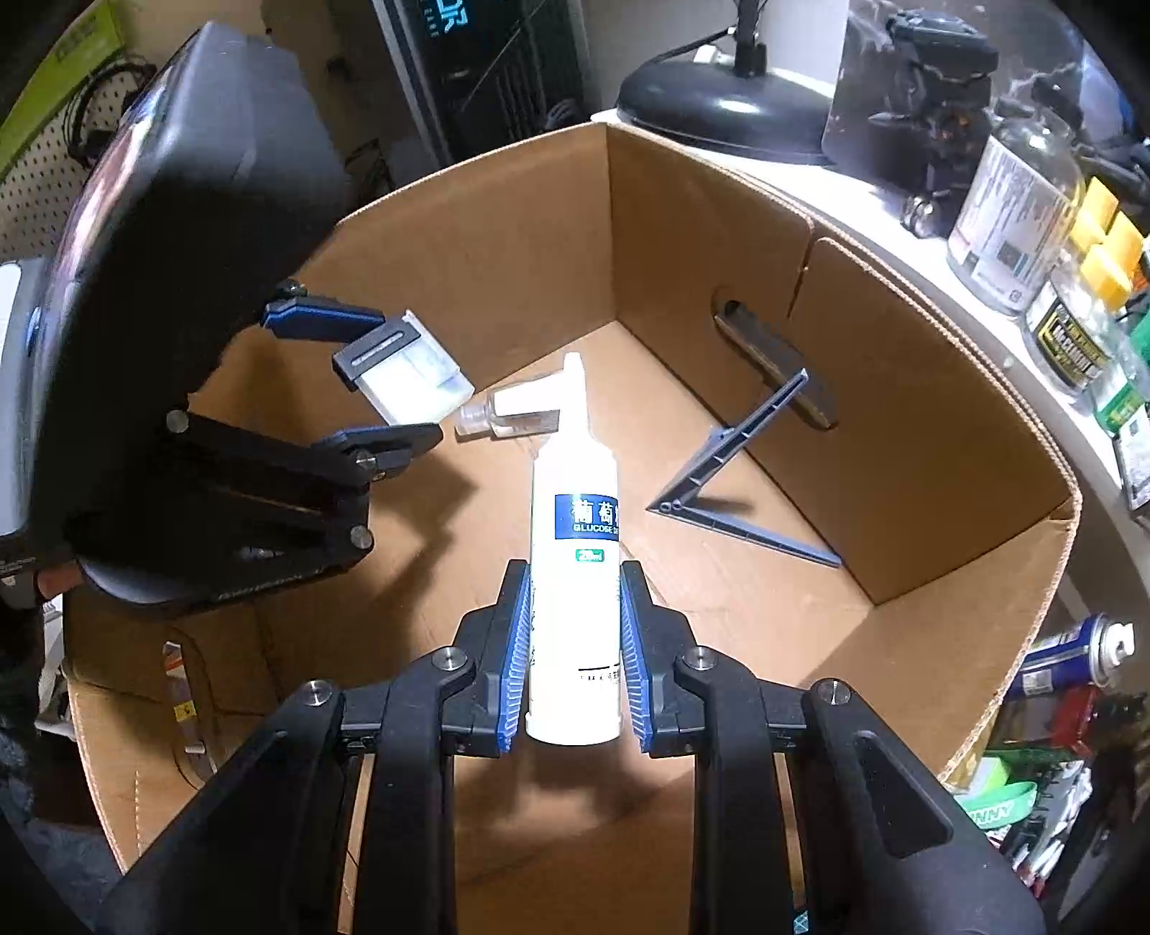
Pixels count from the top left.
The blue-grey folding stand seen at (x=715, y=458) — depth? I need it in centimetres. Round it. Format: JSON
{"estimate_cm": 20}
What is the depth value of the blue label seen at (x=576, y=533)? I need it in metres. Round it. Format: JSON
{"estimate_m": 0.11}
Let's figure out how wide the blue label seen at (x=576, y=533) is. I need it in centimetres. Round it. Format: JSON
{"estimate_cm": 1}
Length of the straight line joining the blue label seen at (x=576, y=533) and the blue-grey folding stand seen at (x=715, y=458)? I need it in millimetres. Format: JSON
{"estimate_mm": 115}
